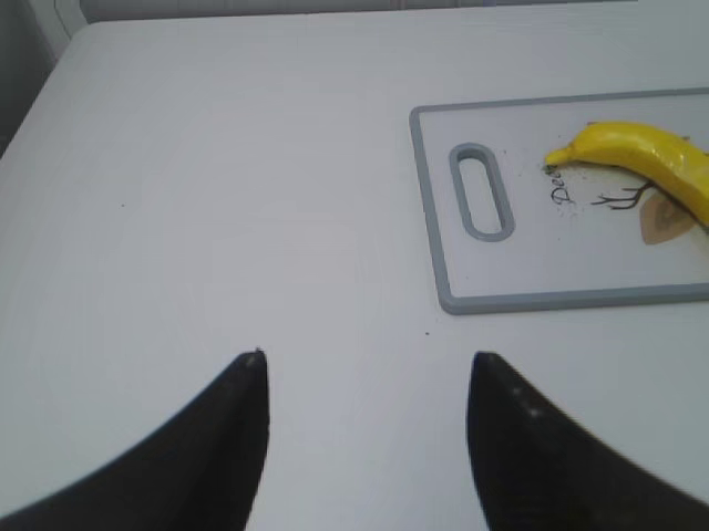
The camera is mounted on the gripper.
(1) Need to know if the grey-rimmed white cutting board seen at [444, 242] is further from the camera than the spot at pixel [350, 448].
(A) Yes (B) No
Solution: A
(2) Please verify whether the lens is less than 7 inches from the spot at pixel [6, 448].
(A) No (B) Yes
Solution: A
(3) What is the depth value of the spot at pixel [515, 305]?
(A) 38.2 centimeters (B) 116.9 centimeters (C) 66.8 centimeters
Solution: A
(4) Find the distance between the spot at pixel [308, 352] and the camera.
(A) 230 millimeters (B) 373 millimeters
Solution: B
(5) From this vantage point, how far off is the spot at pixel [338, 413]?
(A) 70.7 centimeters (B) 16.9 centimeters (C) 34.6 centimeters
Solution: C
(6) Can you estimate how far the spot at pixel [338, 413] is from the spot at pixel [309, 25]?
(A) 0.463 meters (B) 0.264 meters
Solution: A
